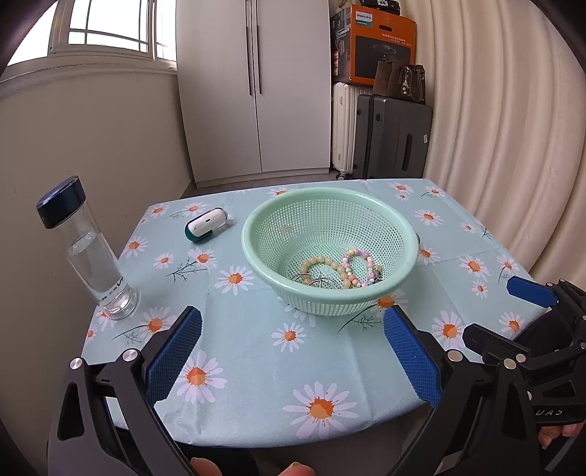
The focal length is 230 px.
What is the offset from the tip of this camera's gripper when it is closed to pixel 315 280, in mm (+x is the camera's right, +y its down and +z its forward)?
(28, 11, 165)

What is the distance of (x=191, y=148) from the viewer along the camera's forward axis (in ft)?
4.44

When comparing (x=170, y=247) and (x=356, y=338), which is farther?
(x=170, y=247)

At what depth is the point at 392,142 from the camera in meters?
1.01

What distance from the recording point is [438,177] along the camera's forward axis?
3.505 ft

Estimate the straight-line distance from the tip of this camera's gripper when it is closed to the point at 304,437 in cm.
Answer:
14.4

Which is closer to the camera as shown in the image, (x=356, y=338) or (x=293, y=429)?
(x=293, y=429)

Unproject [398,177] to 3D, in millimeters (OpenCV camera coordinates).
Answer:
(588, -385, 1144)

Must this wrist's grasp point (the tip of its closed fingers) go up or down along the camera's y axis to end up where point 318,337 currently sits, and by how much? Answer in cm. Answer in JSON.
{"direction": "down", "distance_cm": 6.8}

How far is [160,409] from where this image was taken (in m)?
0.16

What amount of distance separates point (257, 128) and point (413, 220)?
128.6 centimetres

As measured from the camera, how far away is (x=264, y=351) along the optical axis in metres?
0.23

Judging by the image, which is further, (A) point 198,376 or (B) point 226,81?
(B) point 226,81

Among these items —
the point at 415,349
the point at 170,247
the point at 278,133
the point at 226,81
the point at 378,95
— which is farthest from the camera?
the point at 278,133

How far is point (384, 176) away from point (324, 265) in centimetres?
102.5

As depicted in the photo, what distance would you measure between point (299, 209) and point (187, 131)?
1.38m

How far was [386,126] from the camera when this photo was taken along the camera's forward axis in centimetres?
95.8

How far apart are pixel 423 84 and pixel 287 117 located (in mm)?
892

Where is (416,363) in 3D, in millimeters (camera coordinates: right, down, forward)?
(49, 47, 72)

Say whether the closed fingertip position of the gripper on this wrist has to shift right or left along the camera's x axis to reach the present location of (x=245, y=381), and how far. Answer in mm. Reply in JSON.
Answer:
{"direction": "left", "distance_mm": 50}

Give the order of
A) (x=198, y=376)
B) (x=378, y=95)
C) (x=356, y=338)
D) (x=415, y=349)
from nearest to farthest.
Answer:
(x=415, y=349)
(x=198, y=376)
(x=356, y=338)
(x=378, y=95)

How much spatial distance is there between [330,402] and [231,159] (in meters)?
1.56

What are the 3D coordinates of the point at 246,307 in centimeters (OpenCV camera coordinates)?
(-6.1, 7.7, 27.3)

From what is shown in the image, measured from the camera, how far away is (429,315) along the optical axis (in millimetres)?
248

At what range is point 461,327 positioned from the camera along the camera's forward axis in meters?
0.22

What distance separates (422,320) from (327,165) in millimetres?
1523

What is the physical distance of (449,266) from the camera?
31.1cm
